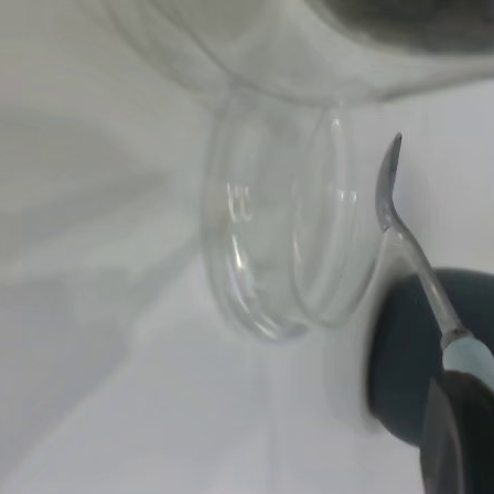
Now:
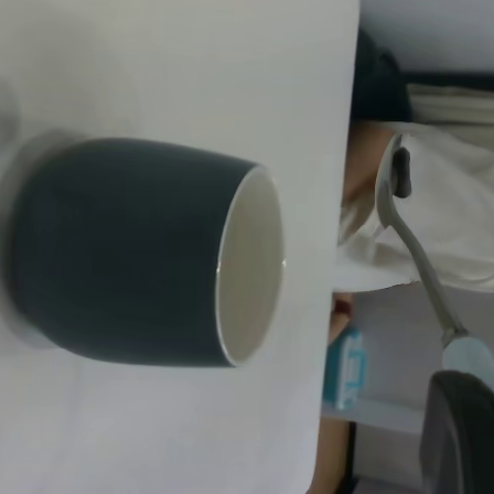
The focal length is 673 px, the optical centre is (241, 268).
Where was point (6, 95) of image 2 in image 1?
[385, 228]
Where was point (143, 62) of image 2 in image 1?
[439, 211]
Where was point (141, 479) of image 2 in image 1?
out of view
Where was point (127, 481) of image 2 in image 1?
out of view
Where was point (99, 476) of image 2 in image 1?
out of view
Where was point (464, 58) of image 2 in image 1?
out of view
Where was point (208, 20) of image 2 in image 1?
[470, 181]
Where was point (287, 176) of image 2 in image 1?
hidden
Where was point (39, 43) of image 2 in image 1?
[402, 192]
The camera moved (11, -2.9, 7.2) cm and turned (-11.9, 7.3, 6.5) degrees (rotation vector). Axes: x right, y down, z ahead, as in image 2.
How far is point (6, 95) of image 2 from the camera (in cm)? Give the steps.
Match in image 1: (385, 228)
Lens distortion: small
With the camera's turn undone = (385, 228) rotated by (11.9, -7.3, -6.5) degrees = (287, 74)
Shift in x = 287 − 6 = 281 px
Pixels from centre = 287 − 241 = 46 px
Depth = (focal length × move right − pixels from centre × move ahead) ÷ shift = (673 × 11 − 46 × 7.2) ÷ 281 = (7403 − 331.2) ÷ 281 = 7071.8 ÷ 281 = 25.2 cm
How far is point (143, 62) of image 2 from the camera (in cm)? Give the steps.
Match in image 1: (439, 211)
Lens distortion: small
With the camera's turn undone = (439, 211) rotated by (11.9, -7.3, -6.5) degrees = (339, 52)
Shift in x = 339 − 143 = 196 px
Pixels from centre = 339 − 241 = 98 px
Depth = (focal length × move right − pixels from centre × move ahead) ÷ shift = (673 × 11 − 98 × 7.2) ÷ 196 = (7403 − 705.6) ÷ 196 = 6697.4 ÷ 196 = 34.2 cm
